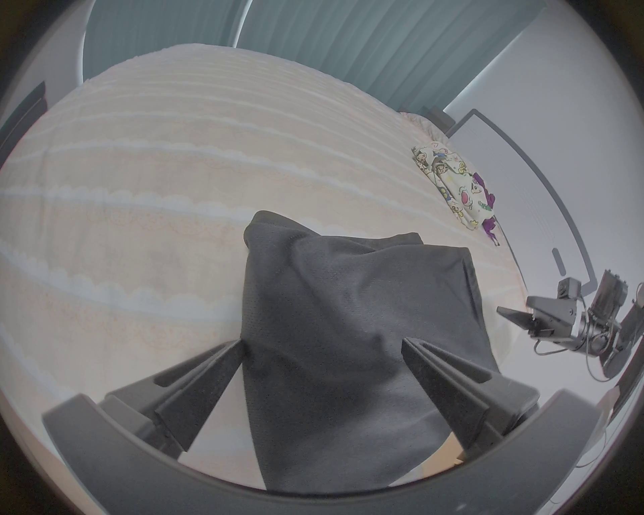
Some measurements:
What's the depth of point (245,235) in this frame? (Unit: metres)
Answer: 0.124m, roughly.
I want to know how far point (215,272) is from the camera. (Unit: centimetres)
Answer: 10.5cm or so.
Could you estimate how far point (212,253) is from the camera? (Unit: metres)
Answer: Somewhere near 0.109m.
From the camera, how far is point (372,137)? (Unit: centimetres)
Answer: Roughly 36.0cm.
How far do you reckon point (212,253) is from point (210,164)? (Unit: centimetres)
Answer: Looks like 9.7cm.
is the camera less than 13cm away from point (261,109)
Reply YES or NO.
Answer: NO
